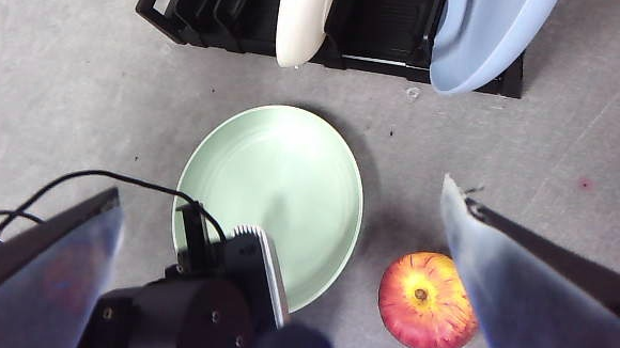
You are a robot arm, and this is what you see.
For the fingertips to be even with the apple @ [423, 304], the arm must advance 15.2 centimeters.
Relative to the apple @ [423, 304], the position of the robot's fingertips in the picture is higher.
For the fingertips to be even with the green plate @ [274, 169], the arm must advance 32.1 centimeters.
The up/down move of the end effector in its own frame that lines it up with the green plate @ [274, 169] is 16.4 centimeters down.
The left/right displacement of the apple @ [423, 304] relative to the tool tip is 9.7 centimeters right.
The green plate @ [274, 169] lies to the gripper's left.
